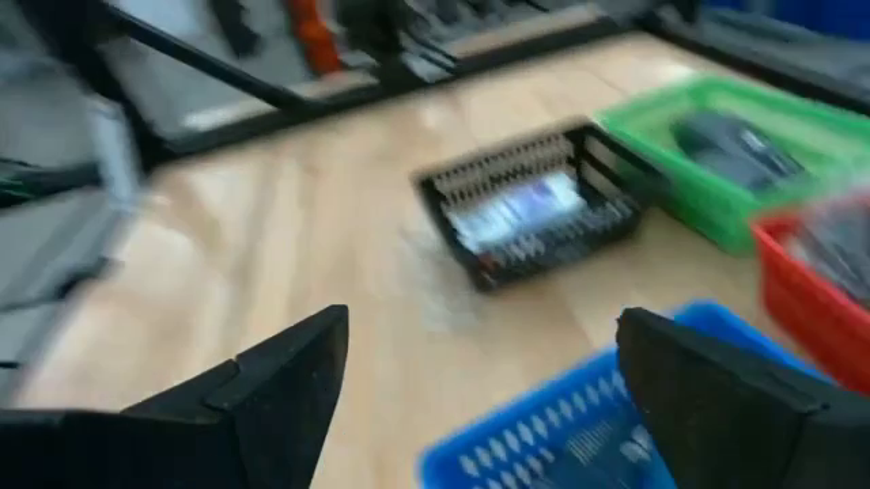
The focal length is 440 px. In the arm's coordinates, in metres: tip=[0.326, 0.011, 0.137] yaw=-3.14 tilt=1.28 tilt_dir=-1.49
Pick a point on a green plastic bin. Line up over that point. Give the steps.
Green plastic bin: pixel (680, 190)
Where the gripper would land: below the picture
Gap right in the picture ≈ 0.138 m
Gap up in the picture ≈ 0.193 m
Picture right, in the arm's axes = (cos(yaw), sin(yaw)) = (cos(-3.14), sin(-3.14)) = (-1.000, -0.002)
Picture up, in the arm's axes = (-sin(yaw), cos(yaw)) = (0.002, -1.000)
Move = gap right · picture right + gap up · picture up = 0.138 · (-1.000, -0.002) + 0.193 · (0.002, -1.000) = (-0.138, -0.193) m
New position = tip + move = (0.326, 0.011) + (-0.138, -0.193) = (0.188, -0.182) m
Distance to move = √((-0.138)² + (-0.193)²) = 0.237 m
Lined up before moving (within 0.02 m)? 0.237 ≥ 0.02, so no
